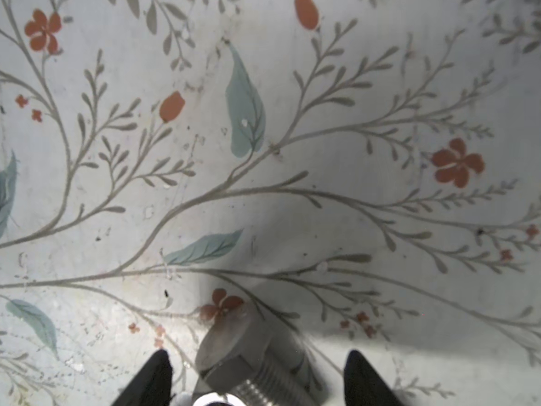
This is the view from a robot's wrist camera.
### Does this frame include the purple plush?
no

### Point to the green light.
can't see any green light

### Estimate depth: point <126, 122>. I need it in millimetres. Just the number.
101

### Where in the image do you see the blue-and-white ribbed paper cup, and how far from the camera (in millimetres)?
not visible

